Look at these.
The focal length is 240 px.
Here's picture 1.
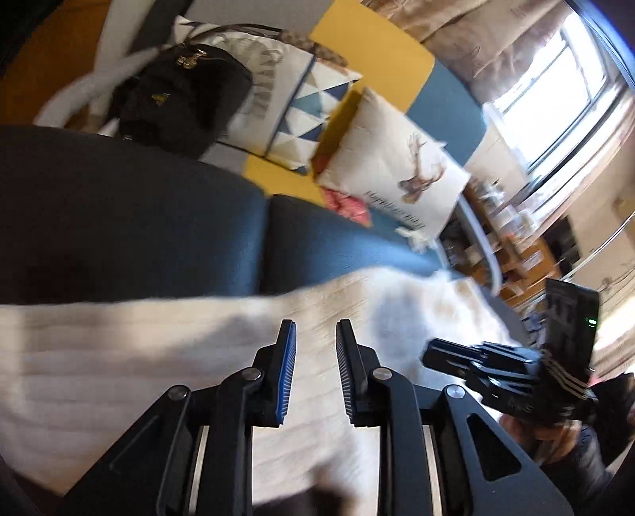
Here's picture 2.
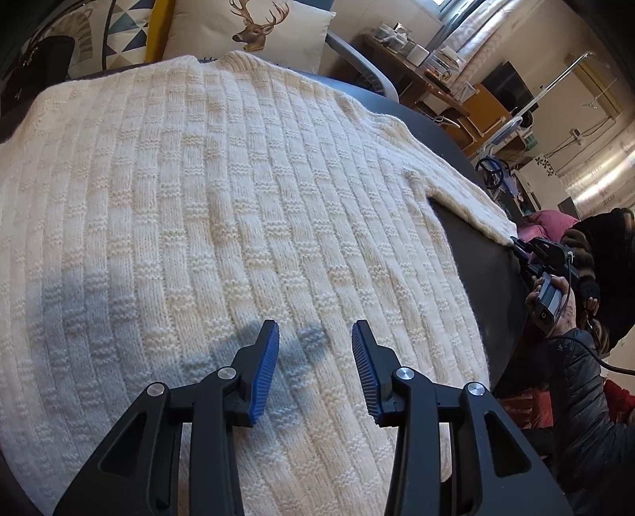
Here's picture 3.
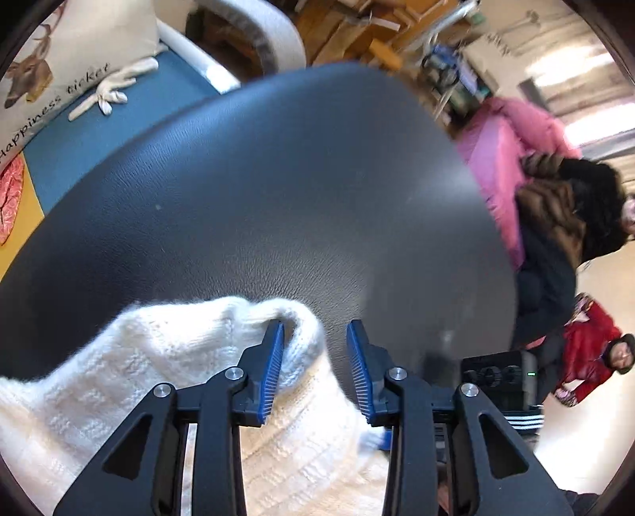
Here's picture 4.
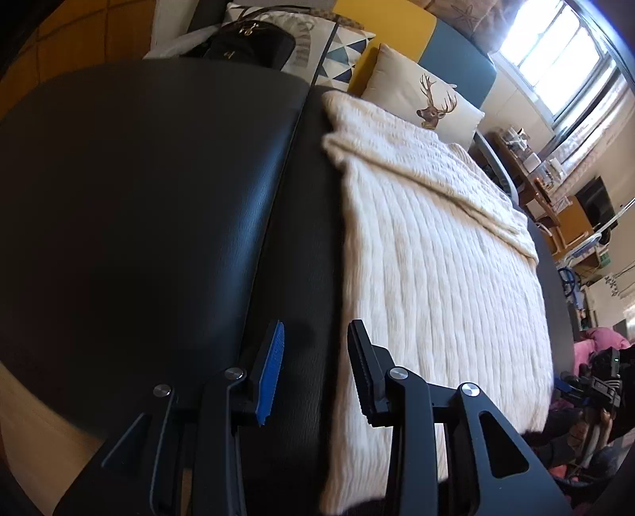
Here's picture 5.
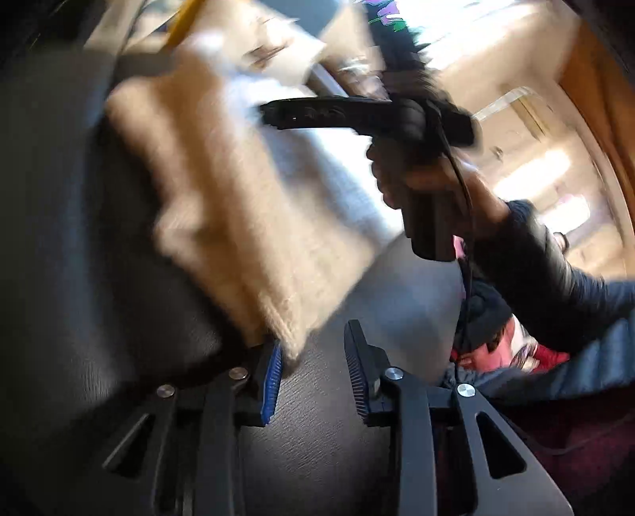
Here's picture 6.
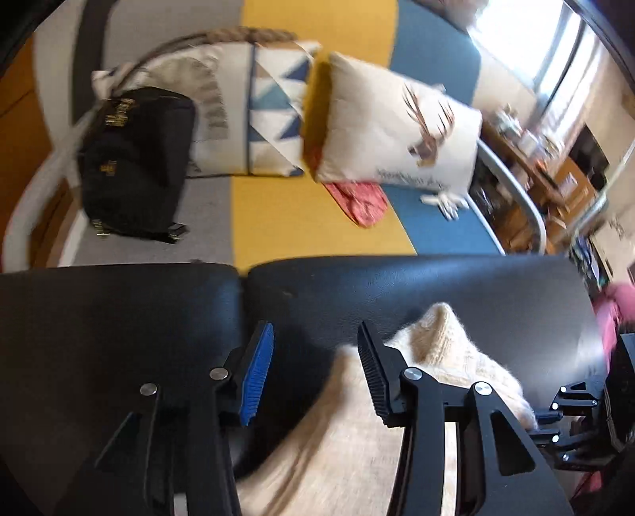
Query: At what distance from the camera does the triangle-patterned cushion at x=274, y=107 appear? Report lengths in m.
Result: approx. 0.408 metres
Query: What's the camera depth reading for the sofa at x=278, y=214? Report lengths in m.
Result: approx. 0.491 metres
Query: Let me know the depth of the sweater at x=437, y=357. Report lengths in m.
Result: approx. 0.143 metres
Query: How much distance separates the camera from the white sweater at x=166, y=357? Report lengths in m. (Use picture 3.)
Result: approx. 0.102 metres
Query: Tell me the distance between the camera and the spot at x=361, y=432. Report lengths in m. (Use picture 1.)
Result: approx. 0.129 metres
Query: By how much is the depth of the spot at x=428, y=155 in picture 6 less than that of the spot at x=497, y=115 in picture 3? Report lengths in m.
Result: 0.437 metres
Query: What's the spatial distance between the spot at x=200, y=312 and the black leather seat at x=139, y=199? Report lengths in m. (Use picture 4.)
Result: approx. 0.107 metres
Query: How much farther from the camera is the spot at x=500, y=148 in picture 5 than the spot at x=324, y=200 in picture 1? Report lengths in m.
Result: 1.476 metres
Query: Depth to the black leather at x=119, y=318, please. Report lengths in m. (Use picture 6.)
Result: approx. 0.154 metres
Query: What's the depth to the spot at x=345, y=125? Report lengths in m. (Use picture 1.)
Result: approx. 0.606 metres
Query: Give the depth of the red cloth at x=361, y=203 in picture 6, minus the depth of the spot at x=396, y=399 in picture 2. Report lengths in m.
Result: 0.478 metres
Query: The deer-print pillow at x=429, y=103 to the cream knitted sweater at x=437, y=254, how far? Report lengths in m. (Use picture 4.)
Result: approx. 0.769 metres
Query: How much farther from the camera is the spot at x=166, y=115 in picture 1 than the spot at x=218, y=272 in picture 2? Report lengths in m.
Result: 0.208 metres
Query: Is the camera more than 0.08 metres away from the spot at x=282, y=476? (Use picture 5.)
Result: yep
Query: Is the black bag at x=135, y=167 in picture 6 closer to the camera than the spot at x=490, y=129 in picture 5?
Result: yep
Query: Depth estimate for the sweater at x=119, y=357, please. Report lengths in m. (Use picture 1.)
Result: approx. 0.094 metres
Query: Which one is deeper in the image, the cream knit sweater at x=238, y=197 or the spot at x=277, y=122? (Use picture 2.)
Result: the spot at x=277, y=122
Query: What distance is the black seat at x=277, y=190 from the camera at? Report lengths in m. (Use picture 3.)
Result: approx. 0.164 metres
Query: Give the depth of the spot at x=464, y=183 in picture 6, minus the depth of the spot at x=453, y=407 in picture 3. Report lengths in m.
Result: 0.598 metres
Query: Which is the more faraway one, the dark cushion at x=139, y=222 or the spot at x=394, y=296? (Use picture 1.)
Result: the spot at x=394, y=296
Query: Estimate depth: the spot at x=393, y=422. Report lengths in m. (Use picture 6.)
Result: approx. 0.063 metres
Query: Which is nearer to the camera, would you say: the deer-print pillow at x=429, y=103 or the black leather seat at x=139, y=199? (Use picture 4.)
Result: the black leather seat
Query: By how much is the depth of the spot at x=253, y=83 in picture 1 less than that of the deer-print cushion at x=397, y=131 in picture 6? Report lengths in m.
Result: 0.104 metres
